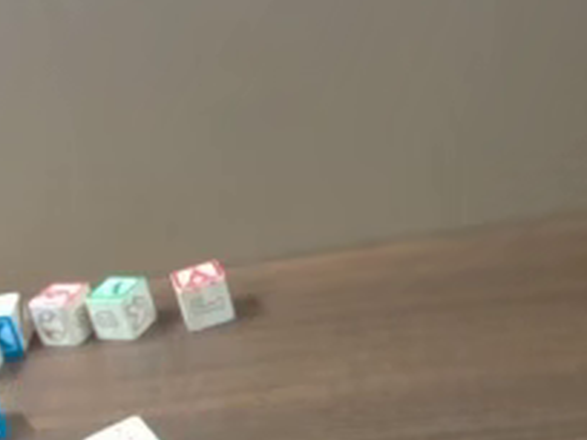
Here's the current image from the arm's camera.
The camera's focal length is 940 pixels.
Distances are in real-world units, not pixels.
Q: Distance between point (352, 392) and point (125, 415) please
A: 4.9 in
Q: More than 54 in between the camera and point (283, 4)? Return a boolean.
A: False
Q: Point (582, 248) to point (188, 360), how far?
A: 9.7 in
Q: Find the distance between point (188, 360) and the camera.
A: 21.2 in
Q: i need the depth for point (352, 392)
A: 18.6 in
